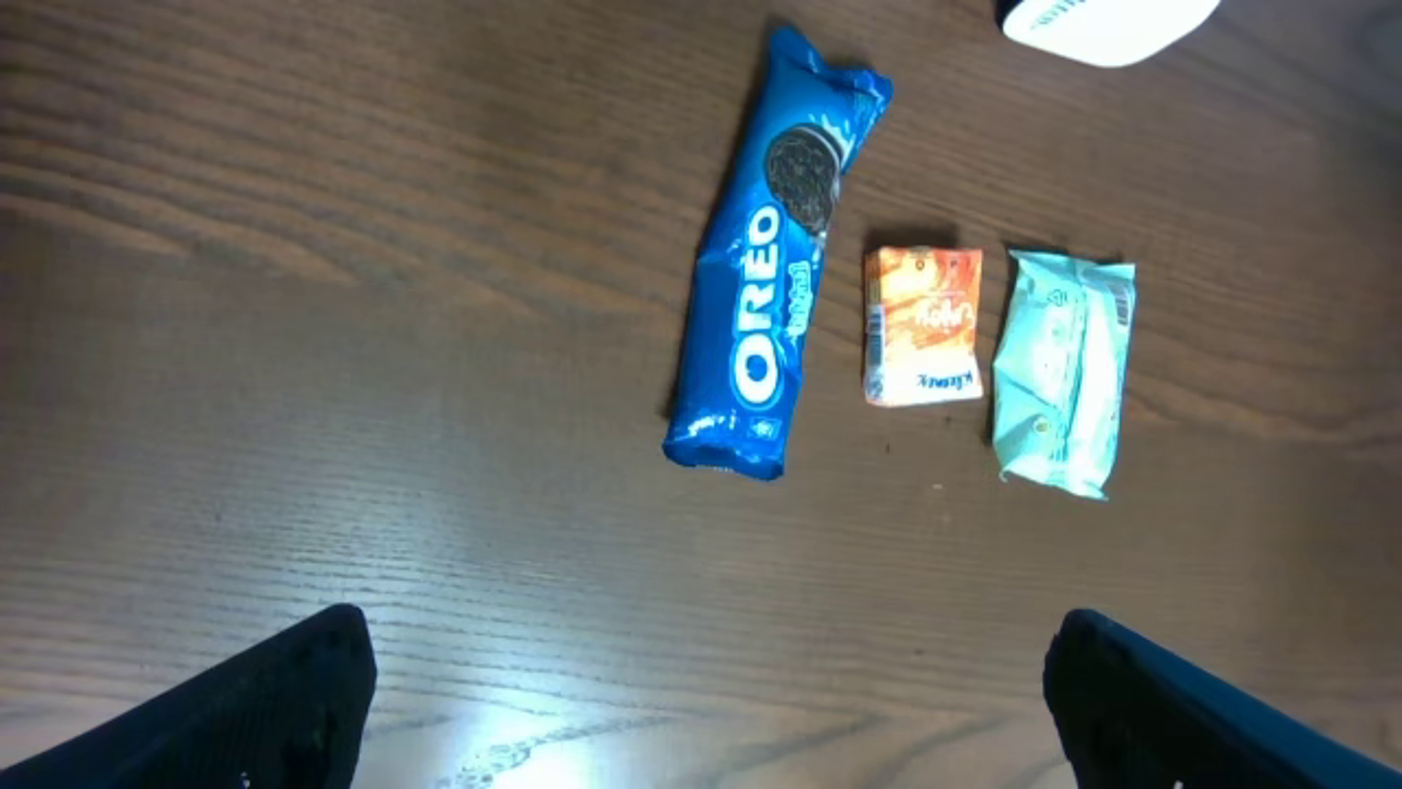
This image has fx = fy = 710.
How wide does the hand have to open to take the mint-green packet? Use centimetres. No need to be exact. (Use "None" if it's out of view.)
7 cm.
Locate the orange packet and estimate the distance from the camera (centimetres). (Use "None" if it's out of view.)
(921,321), 33 cm
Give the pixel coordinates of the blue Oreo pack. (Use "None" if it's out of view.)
(772,264)
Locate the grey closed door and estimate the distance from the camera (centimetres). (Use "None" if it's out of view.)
None
